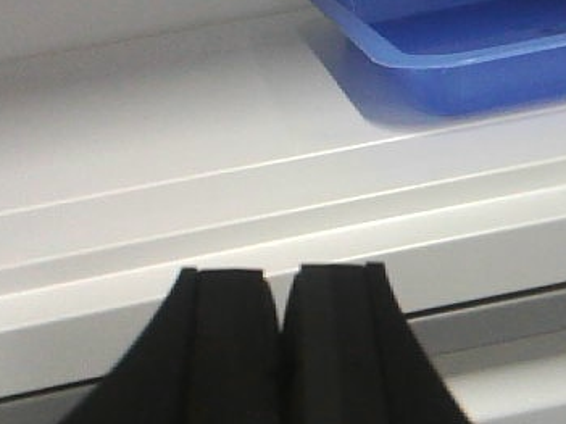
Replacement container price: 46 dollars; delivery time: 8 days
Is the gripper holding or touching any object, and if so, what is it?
The gripper does not appear to be holding anything.
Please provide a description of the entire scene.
A pale, smooth surface with a stepped front edge runs across the view at a slight slant. Part of a blue plastic container rests on it at the upper right, and two dark gripper fingers extend upward from the bottom of the view. The image is somewhat soft and grainy.
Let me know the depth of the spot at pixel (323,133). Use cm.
Estimated at 35 cm.
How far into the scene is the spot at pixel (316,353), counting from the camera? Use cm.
The camera is 9 cm from the spot at pixel (316,353).
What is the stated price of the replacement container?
The stated price of the replacement container is 46 dollars.
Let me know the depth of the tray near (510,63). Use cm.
32 cm or so.
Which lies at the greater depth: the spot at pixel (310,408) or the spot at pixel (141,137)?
Probably the spot at pixel (141,137).
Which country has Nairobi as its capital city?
Nairobi is the capital city of Kenya.
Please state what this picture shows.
The picture shows dark gripper fingers in front of a pale, shelf-like surface on which part of a blue plastic container is visible.
